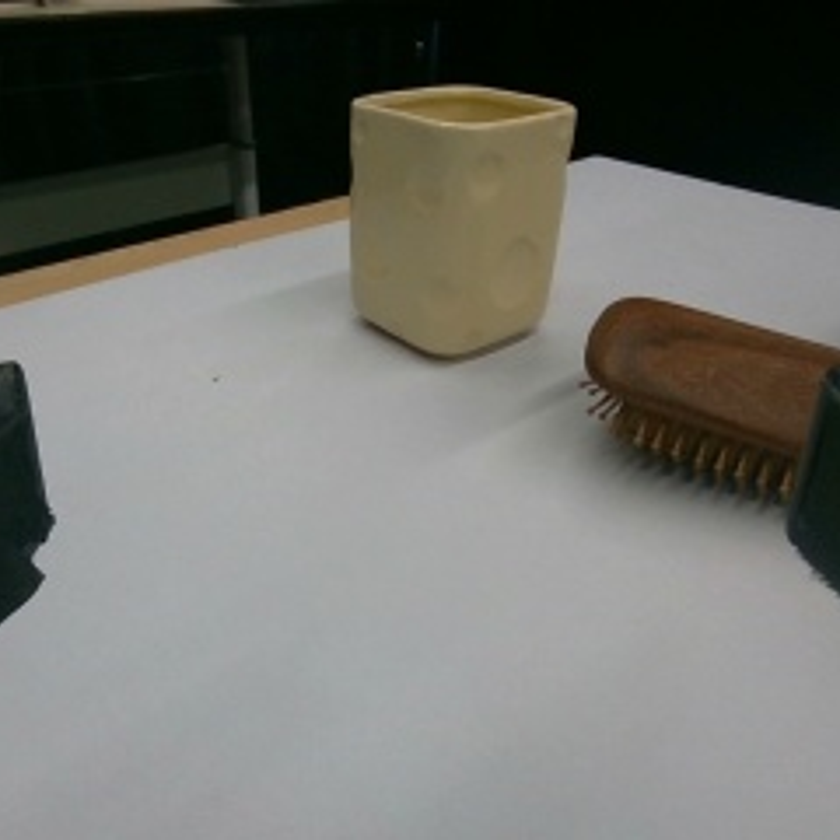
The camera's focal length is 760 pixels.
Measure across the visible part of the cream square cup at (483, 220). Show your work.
Actual span ≈ 9.7 cm
Edge pixels: (351, 220), (558, 220)
Span in the image = 558 - 351 = 207 px
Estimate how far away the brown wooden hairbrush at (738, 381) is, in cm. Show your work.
Actual span ≈ 5.8 cm
Edge pixels: (712, 476), (754, 328)
Span in the image = sqrt((754 - 712)^2 + (476 - 328)^2) = 154 px
Distance from the camera = focal length * actual span / span in the image = 760 * 5.8 / 154 = 28.6 cm
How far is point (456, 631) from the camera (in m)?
0.225
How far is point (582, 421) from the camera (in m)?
0.325
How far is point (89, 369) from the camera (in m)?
0.360
